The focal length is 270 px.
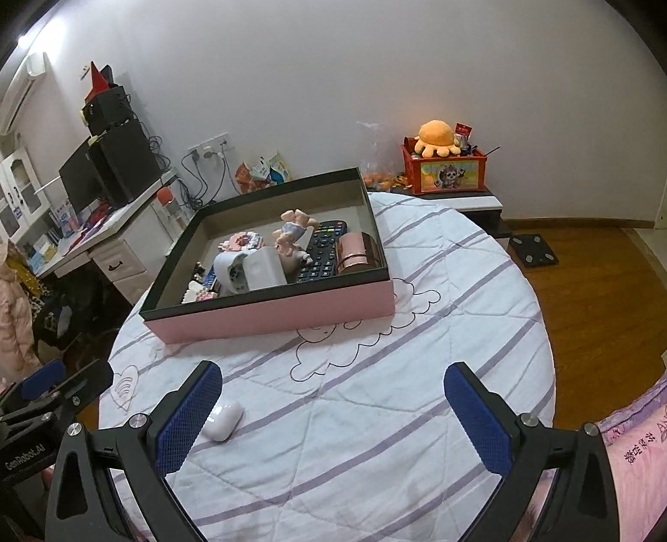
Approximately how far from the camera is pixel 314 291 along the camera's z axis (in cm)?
22.9

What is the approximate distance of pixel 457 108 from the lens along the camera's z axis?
945 millimetres

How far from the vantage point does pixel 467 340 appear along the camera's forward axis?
8.18 inches

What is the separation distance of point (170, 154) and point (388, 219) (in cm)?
132.8

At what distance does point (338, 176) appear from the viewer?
15.58 inches

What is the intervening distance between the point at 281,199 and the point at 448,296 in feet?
0.97

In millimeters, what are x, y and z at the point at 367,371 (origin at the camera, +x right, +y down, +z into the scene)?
(29, 84, 212)

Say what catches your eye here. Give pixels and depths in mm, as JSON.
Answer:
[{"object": "remote", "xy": [325, 252], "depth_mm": 312}, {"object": "copper tin", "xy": [358, 253], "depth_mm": 253}]

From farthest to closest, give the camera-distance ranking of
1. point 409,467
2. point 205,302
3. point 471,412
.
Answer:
point 205,302
point 409,467
point 471,412

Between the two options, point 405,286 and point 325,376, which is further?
point 405,286

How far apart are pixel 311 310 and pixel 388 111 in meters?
1.08

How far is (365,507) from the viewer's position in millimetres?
127

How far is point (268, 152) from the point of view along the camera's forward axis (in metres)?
1.15

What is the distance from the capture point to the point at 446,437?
0.15 meters

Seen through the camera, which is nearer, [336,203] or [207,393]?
[207,393]

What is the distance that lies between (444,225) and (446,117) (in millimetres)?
979

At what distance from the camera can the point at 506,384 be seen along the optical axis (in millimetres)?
167

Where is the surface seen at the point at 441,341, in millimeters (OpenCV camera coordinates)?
(95, 61, 214)
